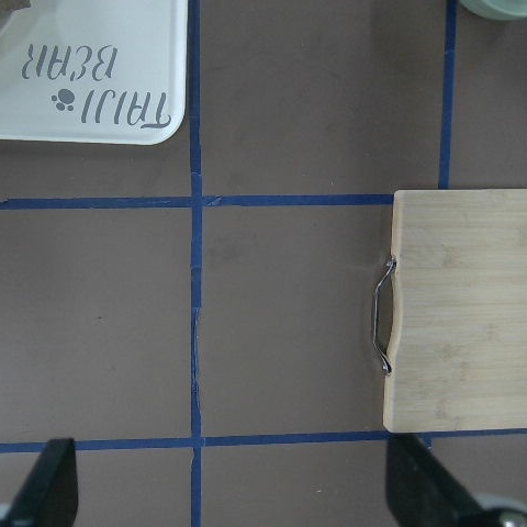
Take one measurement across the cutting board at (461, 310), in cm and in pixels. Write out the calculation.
Actual span ≈ 23.3 cm
Opposite edges: (461, 191), (461, 429)
Span in the image = 429 - 191 = 238 px
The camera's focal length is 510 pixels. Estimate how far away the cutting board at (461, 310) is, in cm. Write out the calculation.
Distance from the camera = focal length × actual span / span in the image = 510 × 23.3 / 238 = 49.9 cm
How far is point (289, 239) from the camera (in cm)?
48.4
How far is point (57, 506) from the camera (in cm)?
12.6
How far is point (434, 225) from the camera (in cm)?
47.4
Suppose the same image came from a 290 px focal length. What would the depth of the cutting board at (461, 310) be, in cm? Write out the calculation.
Distance from the camera = focal length × actual span / span in the image = 290 × 23.3 / 238 = 28.4 cm
